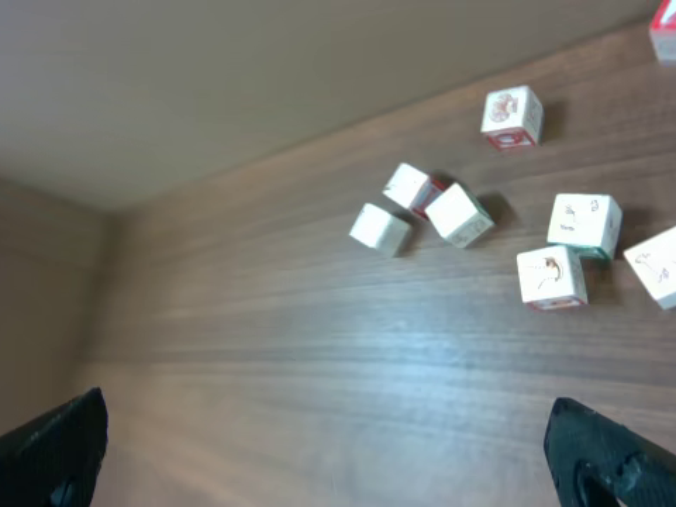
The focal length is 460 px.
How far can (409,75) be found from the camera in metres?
0.382

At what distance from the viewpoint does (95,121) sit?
518mm

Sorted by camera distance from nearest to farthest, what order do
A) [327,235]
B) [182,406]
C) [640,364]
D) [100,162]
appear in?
[640,364], [327,235], [182,406], [100,162]

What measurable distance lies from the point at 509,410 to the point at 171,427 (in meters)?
0.401

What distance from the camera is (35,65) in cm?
42.1

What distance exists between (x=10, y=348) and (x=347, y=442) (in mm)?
674

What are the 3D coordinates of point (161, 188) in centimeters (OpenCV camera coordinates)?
(-27.7, -10.2, 70.6)

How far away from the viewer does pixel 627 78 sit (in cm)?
29.7

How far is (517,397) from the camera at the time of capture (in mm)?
288

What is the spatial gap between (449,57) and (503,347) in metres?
0.222

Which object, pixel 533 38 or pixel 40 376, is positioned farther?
pixel 40 376

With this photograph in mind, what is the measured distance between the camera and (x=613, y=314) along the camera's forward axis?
0.266m

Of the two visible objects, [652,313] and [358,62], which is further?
[358,62]

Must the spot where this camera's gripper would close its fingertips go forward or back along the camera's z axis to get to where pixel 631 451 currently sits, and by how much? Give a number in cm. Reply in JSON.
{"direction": "back", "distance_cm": 2.3}

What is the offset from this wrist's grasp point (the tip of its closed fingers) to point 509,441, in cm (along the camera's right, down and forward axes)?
(10.8, 8.2, 18.9)

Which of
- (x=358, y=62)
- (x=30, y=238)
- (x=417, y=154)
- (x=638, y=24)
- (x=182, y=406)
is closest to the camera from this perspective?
(x=638, y=24)

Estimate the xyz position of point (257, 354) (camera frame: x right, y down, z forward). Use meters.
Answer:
(-0.083, 0.102, 0.464)

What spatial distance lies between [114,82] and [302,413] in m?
0.361

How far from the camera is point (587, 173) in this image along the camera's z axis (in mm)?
296

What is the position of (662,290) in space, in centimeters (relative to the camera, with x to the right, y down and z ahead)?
(16.2, 1.9, 23.0)

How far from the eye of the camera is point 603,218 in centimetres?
25.5

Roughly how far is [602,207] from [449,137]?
151 millimetres

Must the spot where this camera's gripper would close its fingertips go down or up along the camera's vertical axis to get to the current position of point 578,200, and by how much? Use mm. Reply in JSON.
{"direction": "up", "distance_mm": 65}

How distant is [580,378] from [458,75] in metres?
0.247

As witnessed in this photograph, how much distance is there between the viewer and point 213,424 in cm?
47.9

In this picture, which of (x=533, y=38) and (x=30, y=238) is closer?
(x=533, y=38)

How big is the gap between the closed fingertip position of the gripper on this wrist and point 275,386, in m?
0.356
